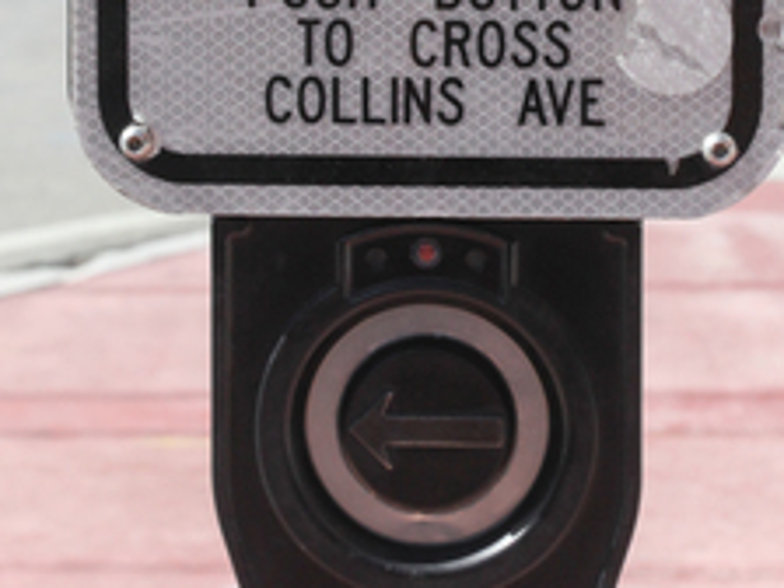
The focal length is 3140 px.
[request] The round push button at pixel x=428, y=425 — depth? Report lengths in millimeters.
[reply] Roughly 968 mm
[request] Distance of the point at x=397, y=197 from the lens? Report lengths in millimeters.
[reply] Roughly 957 mm
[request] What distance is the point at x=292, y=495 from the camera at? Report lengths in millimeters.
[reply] Roughly 979 mm
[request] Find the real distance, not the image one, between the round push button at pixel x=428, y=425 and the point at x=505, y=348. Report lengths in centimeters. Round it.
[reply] Roughly 3 cm
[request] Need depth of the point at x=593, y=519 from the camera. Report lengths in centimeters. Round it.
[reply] Roughly 98 cm
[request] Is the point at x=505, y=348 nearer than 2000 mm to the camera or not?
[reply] Yes
